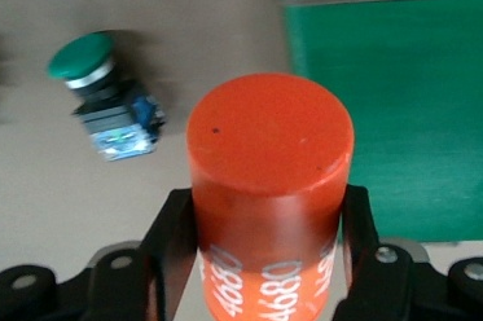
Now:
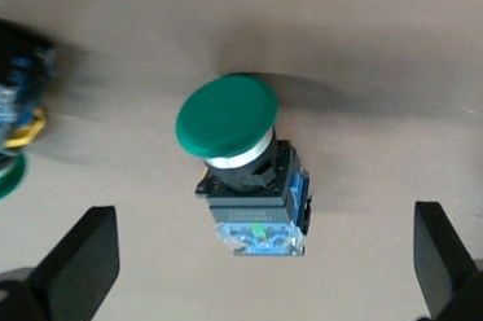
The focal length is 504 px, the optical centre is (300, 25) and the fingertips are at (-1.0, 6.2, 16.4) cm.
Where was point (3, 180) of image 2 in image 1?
out of view
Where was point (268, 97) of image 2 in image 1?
[106, 42]
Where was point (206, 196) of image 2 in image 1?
[79, 115]
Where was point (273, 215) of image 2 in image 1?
[122, 121]
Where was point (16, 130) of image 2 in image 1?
out of view
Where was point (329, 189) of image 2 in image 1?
[174, 112]
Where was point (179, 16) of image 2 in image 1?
[46, 0]
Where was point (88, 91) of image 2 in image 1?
[4, 64]
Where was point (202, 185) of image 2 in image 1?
[77, 110]
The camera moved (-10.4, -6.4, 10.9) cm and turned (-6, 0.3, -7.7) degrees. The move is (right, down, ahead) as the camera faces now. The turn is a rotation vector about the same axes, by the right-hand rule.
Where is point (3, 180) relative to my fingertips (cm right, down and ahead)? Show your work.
Match in image 1: out of view, so can't triangulate
Estimated depth ≈ 22.3 cm
Right of the camera ≈ -13.3 cm
Down from the camera ≈ 7.0 cm
From the fingertips = (right, down, depth) - fingertips = (-13.3, 7.0, 22.3) - (-1.0, 6.2, 16.4) = (-12.3, 0.8, 5.9) cm
Between the fingers? no
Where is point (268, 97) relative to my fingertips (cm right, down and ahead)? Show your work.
Match in image 1: (106, 42)
Lens distortion: small
Without the rotation = (106, 42) rotated by (6, -0.3, 7.7) degrees = (105, -37)
Disparity in x = 105 - 268 = -163 px
Pixels from centre = 105 - 300 = -195 px
Depth = (focal length · move right - pixels from centre · move ahead) / disparity = (504 · (-10.4) - (-195) · 10.9) / (-163) = (-5241.6 - (-2125.5)) / (-163) = -3116.1 / (-163) = 19.1 cm
Right of the camera = (x - centre x) · depth / focal length = (268 - 300) · 19.1 / 504 = -1.2 cm
Down from the camera = (y - centre y) · depth / focal length = (97 - 25) · 19.1 / 504 = 2.7 cm
From the fingertips = (right, down, depth) - fingertips = (-1.2, 2.7, 19.1) - (-1.0, 6.2, 16.4) = (-0.2, -3.5, 2.7) cm
Between the fingers? no
